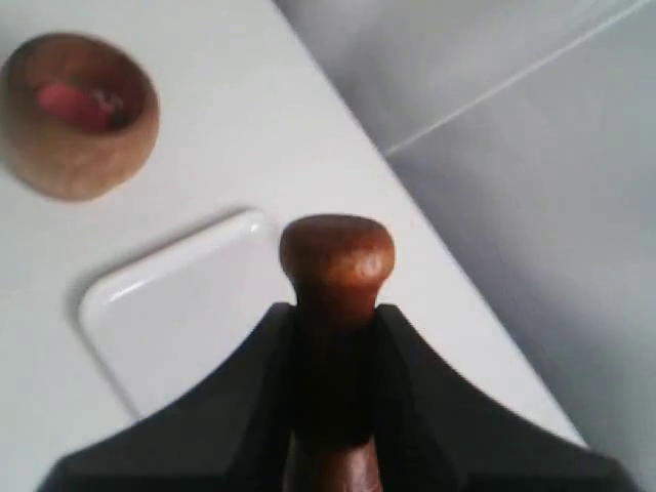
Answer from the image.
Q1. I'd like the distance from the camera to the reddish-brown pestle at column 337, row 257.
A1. roughly 102 millimeters

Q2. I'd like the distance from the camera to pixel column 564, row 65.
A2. roughly 518 millimeters

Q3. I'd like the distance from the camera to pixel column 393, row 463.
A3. roughly 55 millimeters

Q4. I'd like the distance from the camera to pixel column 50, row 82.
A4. roughly 334 millimeters

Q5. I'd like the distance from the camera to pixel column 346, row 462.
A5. roughly 84 millimeters

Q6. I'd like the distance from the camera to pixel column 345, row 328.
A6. roughly 104 millimeters

